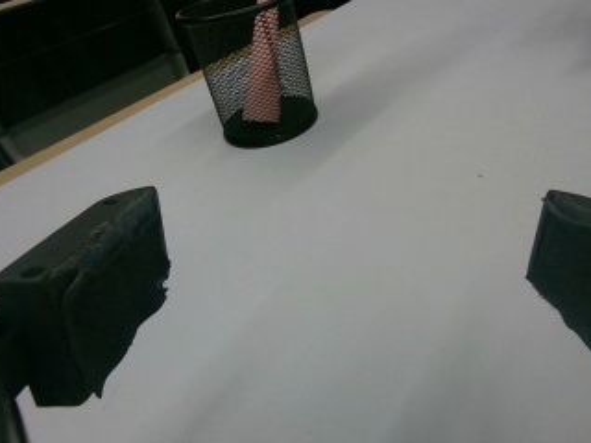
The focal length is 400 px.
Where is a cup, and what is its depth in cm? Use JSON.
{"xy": [244, 32], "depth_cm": 26.8}
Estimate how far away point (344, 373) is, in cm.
15.8
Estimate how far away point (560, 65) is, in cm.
33.6
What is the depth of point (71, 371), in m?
0.07
